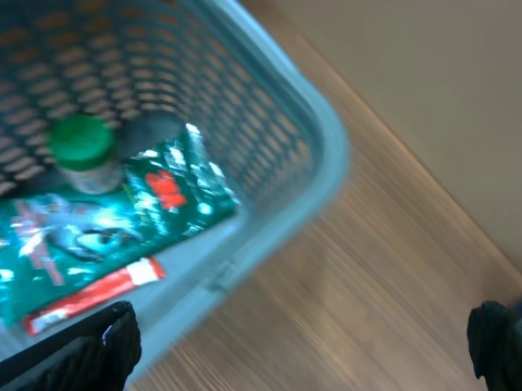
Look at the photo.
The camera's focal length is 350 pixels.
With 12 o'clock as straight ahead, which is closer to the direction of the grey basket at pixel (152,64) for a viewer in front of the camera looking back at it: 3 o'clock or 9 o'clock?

3 o'clock

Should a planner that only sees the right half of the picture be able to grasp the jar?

No

